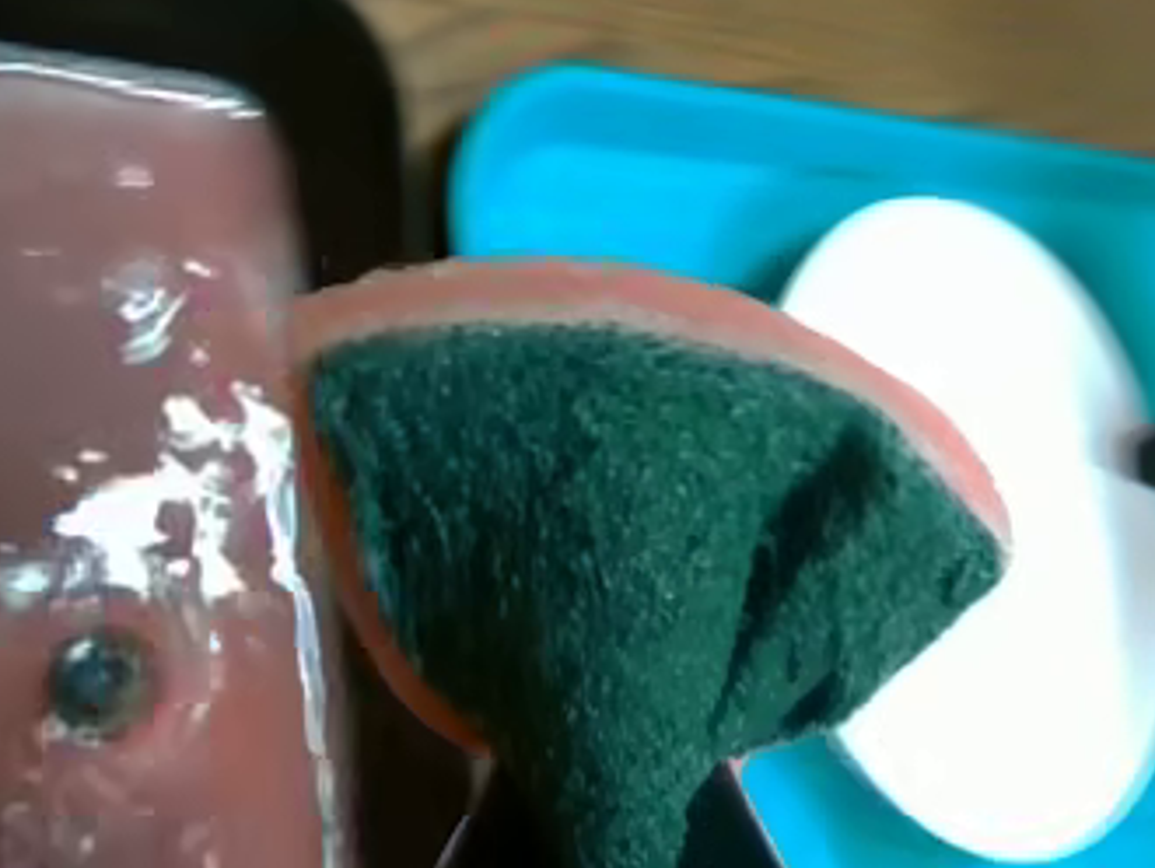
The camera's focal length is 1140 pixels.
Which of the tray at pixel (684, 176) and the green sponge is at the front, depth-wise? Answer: The green sponge
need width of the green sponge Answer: 0.034 m
